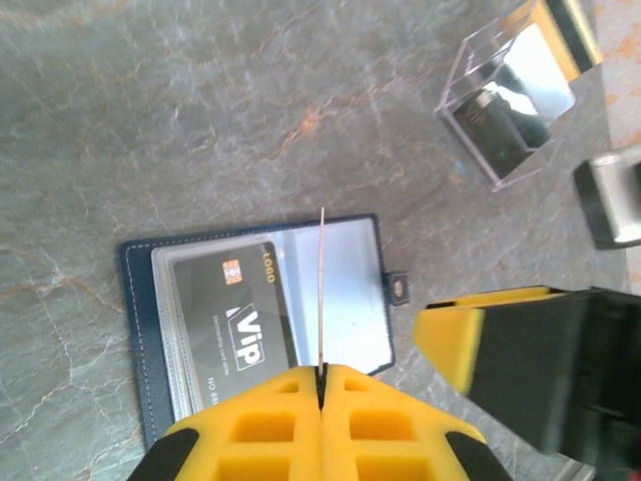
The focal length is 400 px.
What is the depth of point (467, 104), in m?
0.315
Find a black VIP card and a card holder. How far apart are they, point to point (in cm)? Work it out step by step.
Black VIP card: pixel (238, 346), depth: about 19.2 cm
Card holder: pixel (134, 253), depth: about 17.2 cm
Gap in the image plane: about 6.2 cm
Depth gap = 19.2 - 17.2 = 2.0 cm
Total distance = sqrt(gap in the image plane^2 + depth gap^2) = sqrt(6.2^2 + 2.0^2) = 6.5 cm
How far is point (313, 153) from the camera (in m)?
0.241
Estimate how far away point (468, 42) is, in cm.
35.3
